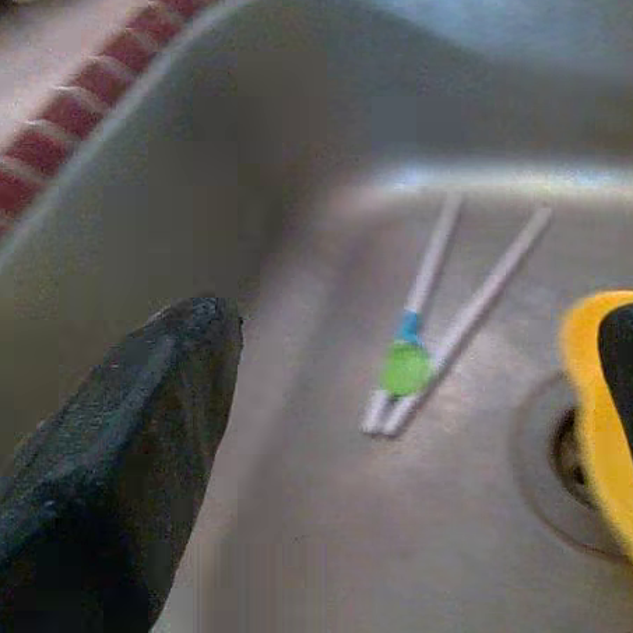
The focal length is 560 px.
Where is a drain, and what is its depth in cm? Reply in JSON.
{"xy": [544, 445], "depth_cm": 24.7}
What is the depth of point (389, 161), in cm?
31.2
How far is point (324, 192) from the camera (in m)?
0.32
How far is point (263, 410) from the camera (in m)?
0.29
